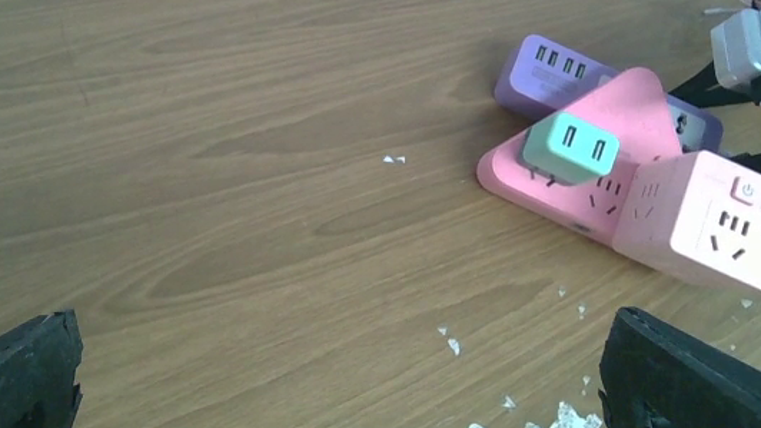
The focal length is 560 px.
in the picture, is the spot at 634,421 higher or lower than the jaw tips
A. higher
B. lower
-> B. lower
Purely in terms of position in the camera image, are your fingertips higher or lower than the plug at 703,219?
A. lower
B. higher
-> A. lower
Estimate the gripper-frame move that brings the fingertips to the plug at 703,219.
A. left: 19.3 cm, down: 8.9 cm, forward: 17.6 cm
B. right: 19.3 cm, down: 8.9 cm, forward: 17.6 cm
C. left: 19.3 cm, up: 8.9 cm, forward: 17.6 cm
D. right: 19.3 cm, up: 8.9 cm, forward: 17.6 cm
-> B. right: 19.3 cm, down: 8.9 cm, forward: 17.6 cm
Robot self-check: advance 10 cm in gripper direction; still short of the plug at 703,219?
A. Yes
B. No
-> A. Yes
